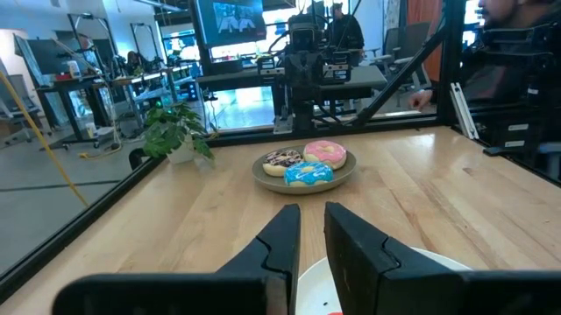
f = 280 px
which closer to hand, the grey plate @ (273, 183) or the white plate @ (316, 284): The white plate
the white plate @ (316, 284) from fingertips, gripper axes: 23 mm right, 155 mm down and 124 mm forward
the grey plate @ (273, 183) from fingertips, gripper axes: 27 mm left, 149 mm down and 351 mm forward
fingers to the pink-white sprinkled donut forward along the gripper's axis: 391 mm
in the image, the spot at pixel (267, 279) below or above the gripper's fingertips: Below
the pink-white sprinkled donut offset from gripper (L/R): 64 mm right
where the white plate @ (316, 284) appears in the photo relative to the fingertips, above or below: Below
